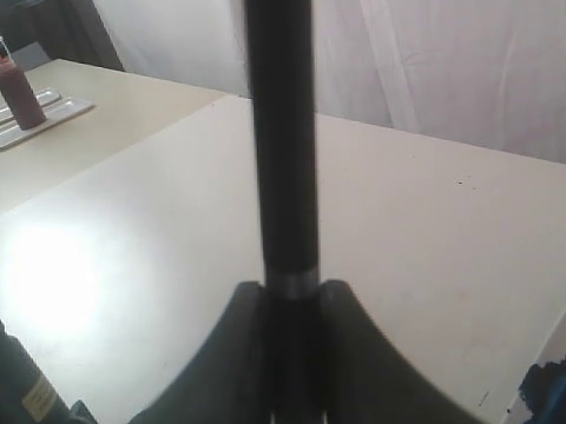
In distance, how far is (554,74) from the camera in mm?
710

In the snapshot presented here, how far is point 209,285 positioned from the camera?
0.663 m

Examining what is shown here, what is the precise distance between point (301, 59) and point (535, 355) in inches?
17.25

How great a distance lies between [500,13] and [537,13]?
0.051 metres

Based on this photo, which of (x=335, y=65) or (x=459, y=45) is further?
(x=335, y=65)

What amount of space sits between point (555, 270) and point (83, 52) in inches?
94.58

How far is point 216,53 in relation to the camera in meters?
1.452

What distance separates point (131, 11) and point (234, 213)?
1.259m

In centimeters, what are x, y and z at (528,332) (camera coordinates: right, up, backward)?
(19.6, -9.6, -47.5)

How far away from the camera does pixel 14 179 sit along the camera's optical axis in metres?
1.212

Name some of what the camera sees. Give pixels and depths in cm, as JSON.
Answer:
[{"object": "red bottle", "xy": [15, 91], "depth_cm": 151.6}, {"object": "brush handle", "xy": [280, 91], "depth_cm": 8.4}]

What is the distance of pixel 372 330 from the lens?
9.7 cm

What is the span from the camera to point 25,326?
707 mm

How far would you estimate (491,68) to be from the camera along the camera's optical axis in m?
0.784

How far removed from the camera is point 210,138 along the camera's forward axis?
107.4 centimetres

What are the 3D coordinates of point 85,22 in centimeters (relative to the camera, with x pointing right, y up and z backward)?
(-78.0, 74.7, -225.9)

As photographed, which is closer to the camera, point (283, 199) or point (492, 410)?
point (283, 199)

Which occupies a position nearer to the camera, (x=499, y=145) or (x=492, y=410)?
(x=492, y=410)
